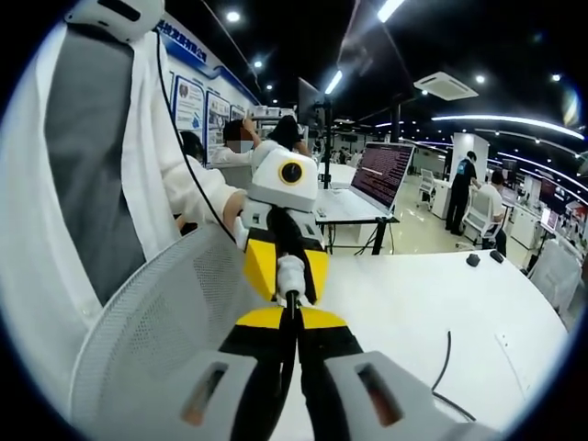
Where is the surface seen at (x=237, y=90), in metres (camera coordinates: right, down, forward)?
(-1.119, -2.625, 3.080)

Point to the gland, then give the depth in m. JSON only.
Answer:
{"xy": [291, 270], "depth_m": 0.134}

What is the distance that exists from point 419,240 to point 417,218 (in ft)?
3.322

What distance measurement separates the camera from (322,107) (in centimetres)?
143.3

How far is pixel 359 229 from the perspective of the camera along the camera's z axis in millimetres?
2035

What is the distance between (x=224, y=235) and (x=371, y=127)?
5255 millimetres

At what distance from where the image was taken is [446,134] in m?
3.932

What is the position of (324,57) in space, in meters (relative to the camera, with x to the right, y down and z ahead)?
(0.555, -2.985, 2.518)

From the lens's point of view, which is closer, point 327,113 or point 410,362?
point 410,362

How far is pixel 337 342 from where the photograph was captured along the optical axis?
2.76 inches

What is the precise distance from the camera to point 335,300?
442 mm

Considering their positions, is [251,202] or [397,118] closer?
[251,202]

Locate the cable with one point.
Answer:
(291,323)

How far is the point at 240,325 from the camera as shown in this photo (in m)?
0.082

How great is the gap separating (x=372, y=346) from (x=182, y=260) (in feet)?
1.234

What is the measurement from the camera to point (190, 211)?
298mm

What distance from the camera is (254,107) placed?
3.963 m

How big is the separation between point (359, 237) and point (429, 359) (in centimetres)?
178.8

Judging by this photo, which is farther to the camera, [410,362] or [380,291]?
[380,291]
